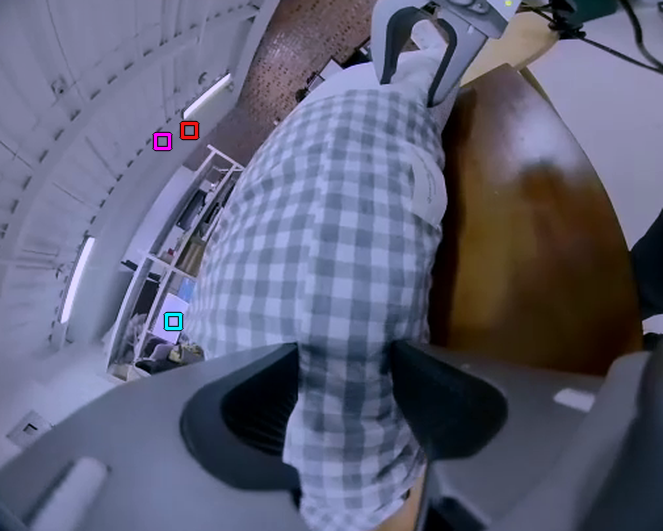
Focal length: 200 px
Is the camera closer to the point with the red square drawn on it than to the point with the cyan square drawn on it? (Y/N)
N.
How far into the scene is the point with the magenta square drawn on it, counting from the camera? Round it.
2.1 m.
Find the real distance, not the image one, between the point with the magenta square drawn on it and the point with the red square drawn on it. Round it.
0.6 m.
